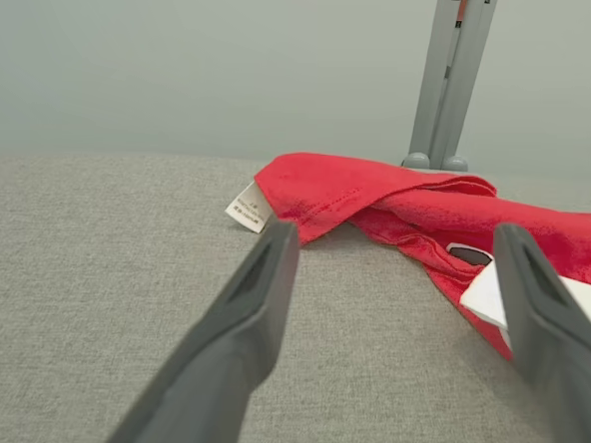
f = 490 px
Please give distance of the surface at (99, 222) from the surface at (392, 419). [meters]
0.219 m.

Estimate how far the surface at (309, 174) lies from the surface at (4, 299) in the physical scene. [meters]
0.174 m.

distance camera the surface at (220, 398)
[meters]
0.073 m.

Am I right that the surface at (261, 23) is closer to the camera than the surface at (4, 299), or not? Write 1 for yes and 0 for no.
0

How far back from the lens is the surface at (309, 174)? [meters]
0.306 m.

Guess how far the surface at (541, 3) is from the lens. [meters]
0.594 m.

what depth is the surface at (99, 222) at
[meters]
0.329 m.

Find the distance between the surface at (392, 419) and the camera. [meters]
0.214 m.

